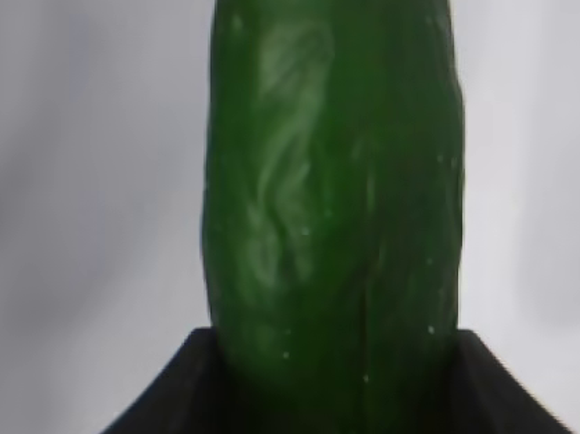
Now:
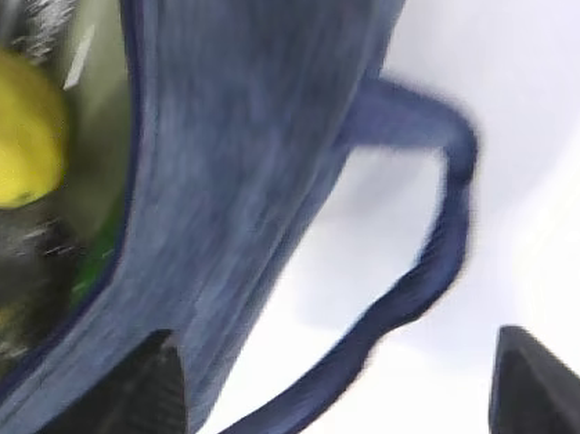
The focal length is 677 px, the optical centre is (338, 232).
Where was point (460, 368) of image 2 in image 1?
[3, 361]
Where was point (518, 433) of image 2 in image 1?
on the gripper
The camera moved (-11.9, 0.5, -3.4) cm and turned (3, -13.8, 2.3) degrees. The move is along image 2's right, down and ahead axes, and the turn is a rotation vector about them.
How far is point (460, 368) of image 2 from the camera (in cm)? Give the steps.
Same point in image 1: (3, 361)
Lens distortion: small
With the camera's turn undone = (3, 361) rotated by (-3, 13.8, -2.3) degrees = (191, 395)
Parallax in x = 191 − 460 = -269 px
Pixels from centre = 191 − 338 = -147 px
Depth = (focal length × move right − pixels from centre × move ahead) / parallax = (677 × (-11.9) − (-147) × (-3.4)) / (-269) = (-8056.3 − 499.8) / (-269) = -8556.1 / (-269) = 31.8 cm
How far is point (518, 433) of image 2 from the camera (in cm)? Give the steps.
Same point in image 1: it moves with the camera, so can't triangulate
Depth ≈ 10.2 cm
